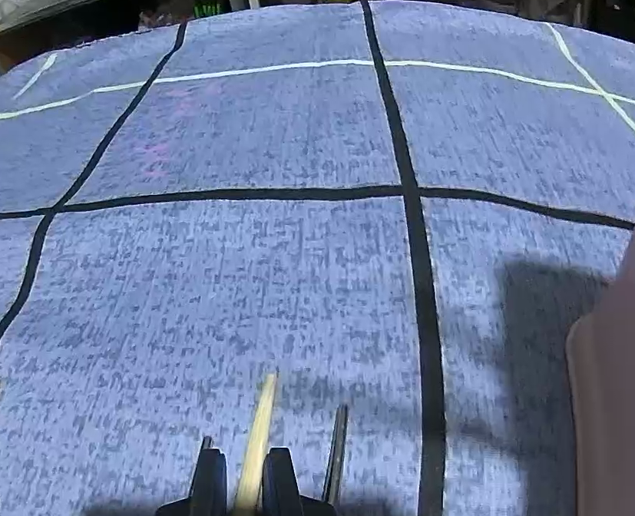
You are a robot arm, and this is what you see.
point (67,121)/point (192,344) farther from lens ... point (67,121)
more distant of point (188,181) / point (137,321) ... point (188,181)
lens-to-point (322,304) distance (inches) ... 6
